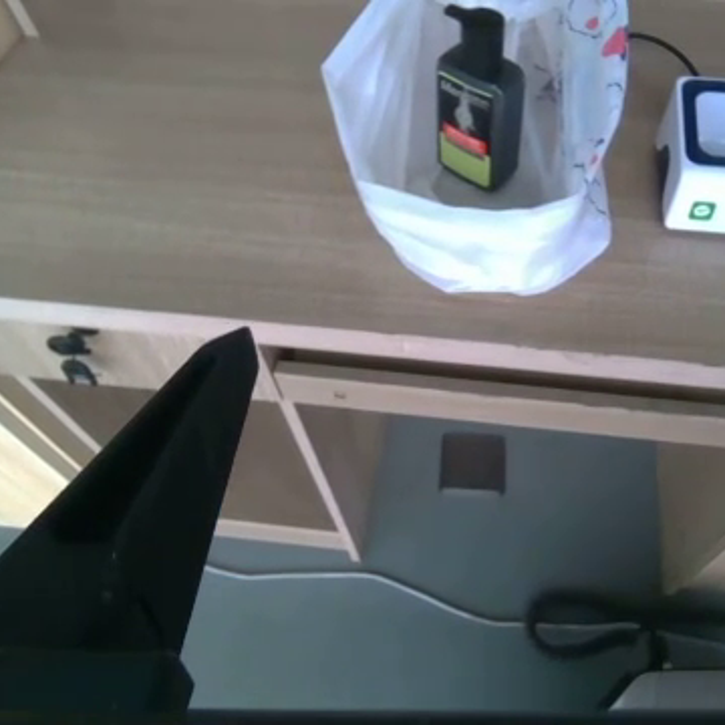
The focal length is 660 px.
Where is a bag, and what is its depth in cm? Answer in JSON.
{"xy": [508, 240], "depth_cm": 41.0}
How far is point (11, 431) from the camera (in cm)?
71.4
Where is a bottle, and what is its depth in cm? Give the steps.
Location: (480, 79)
Endpoints: (440, 98), (522, 98)
Apparent size = 522 − 440 = 82 px
Physical size ≈ 6.1 cm
Distance = focal length × physical size ÷ apparent size = 660 × 6.1 ÷ 82 = 49.1 cm
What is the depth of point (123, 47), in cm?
64.5
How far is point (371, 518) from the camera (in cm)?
113.0
